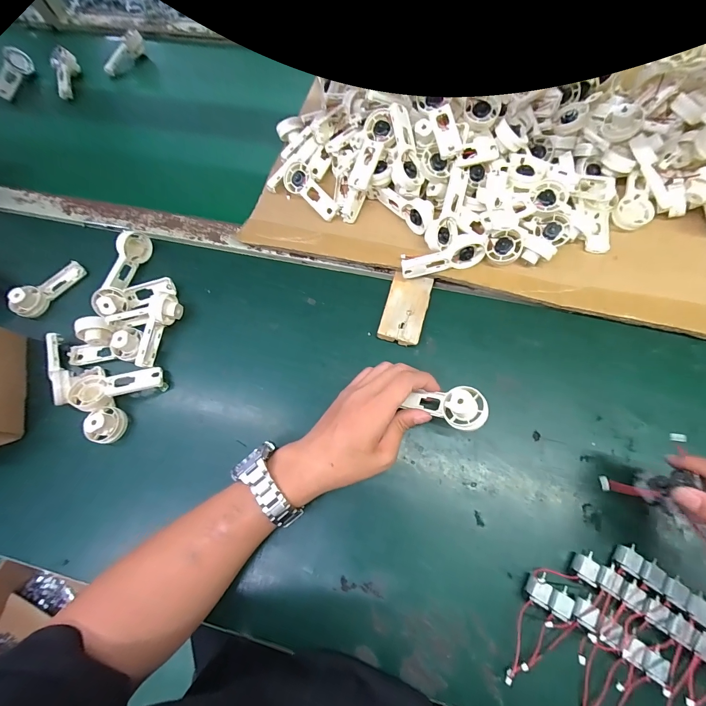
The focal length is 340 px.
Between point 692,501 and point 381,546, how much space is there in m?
0.26

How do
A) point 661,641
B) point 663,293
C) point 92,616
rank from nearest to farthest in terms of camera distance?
point 92,616
point 661,641
point 663,293

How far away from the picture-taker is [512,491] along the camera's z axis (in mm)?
343

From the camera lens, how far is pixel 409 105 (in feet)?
1.32

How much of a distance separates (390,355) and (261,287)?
0.619ft

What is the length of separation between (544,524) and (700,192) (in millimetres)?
401

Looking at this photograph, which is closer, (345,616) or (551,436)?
(345,616)

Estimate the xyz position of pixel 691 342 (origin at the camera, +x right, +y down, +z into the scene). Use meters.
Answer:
(0.373, -0.012, 0.374)

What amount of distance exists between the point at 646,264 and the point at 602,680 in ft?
1.38

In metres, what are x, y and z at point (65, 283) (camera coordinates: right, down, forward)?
(-0.387, -0.093, 0.457)

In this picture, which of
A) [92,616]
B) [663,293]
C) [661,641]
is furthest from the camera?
[663,293]

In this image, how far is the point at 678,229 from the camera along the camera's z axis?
1.372ft

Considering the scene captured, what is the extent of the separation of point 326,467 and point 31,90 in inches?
36.52

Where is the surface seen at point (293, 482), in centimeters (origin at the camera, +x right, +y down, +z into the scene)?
(-5.3, 11.6, 30.4)

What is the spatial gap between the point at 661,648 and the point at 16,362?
0.72 metres

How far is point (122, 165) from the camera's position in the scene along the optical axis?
2.185ft

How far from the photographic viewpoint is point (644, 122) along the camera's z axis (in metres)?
0.40

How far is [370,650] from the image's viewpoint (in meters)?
0.31

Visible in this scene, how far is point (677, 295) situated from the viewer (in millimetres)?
383

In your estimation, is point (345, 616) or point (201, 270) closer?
point (345, 616)

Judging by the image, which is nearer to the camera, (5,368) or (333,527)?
(333,527)

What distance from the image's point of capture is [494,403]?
1.221 ft

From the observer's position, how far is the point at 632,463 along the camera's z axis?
13.43 inches
